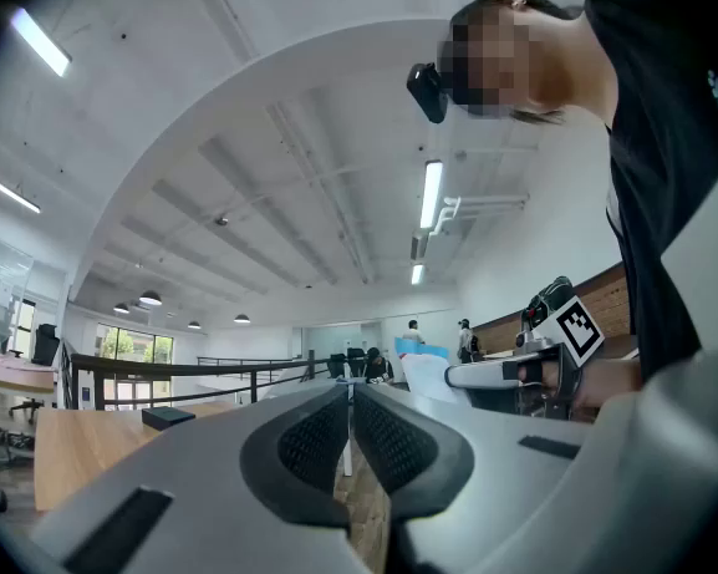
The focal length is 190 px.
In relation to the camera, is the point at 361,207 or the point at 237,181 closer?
the point at 237,181

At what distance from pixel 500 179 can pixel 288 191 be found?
3.702m

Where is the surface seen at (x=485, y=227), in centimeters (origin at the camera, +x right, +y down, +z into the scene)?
(277.0, -130.7, 361.1)

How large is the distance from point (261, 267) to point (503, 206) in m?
6.199

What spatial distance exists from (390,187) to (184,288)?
24.683ft

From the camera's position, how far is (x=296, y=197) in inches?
124.19

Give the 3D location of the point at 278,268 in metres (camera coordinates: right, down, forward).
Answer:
(-2.618, -0.613, 5.798)

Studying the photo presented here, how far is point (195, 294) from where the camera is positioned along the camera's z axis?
19.290 ft

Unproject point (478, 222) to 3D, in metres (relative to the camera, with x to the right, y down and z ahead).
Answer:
(2.469, -1.339, 3.450)

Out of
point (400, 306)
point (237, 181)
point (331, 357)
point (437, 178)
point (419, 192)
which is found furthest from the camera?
point (400, 306)

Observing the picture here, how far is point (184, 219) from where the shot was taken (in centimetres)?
306.2

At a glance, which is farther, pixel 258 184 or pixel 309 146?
pixel 258 184

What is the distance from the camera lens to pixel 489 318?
419.7 centimetres

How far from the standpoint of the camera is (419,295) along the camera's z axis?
253.75 inches

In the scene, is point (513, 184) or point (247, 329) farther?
point (247, 329)

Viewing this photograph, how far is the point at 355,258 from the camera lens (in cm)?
484.6

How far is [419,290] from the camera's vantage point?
649.6cm

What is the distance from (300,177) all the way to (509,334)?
5.108m

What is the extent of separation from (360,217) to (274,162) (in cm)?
186.1

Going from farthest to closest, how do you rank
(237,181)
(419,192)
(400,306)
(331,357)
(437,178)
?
(400,306) > (331,357) > (419,192) > (237,181) > (437,178)

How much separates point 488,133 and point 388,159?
1.466 metres

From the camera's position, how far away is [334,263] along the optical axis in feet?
18.875

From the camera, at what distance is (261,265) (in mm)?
5137
